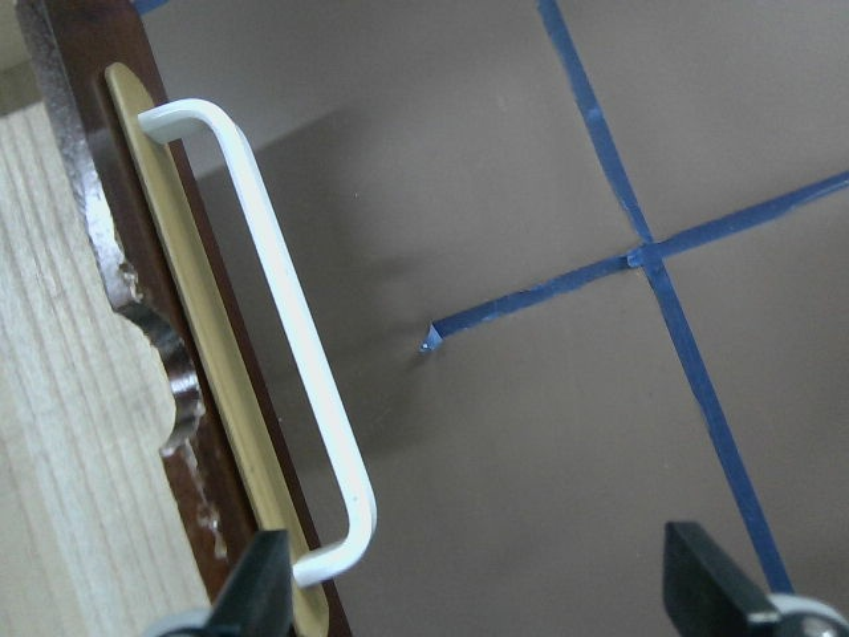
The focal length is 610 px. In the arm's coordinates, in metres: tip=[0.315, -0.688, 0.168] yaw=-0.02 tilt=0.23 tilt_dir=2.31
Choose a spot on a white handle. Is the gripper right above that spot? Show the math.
White handle: at (175, 120)
Where the gripper would land: (502, 450)
Gap right in the picture: about -0.099 m
Gap up in the picture: about 0.131 m
Picture right, in the arm's axes = (cos(yaw), sin(yaw)) = (cos(-0.02), sin(-0.02)) = (1.000, -0.020)
Picture up, in the arm's axes = (-sin(yaw), cos(yaw)) = (0.020, 1.000)
Move = gap right * picture right + gap up * picture up = -0.099 * (1.000, -0.020) + 0.131 * (0.020, 1.000) = (-0.096, 0.133) m
Target = tip + move = (0.315, -0.688) + (-0.096, 0.133) = (0.219, -0.555) m
Length of the move = sqrt((-0.096)^2 + 0.133^2) = 0.164 m
Lined up (within 0.02 m)? 0.164 >= 0.02, so no
